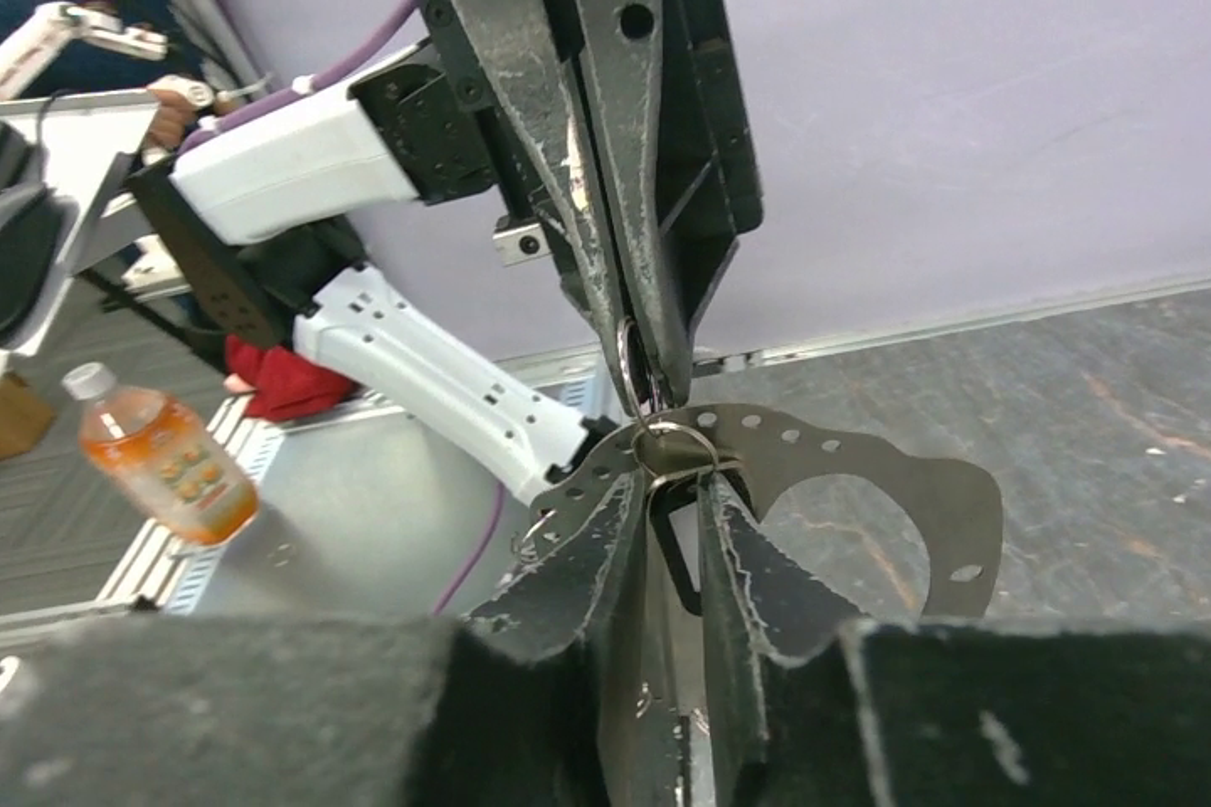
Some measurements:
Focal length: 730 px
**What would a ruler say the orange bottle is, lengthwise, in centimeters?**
19.8

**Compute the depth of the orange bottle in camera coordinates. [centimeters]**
63.1

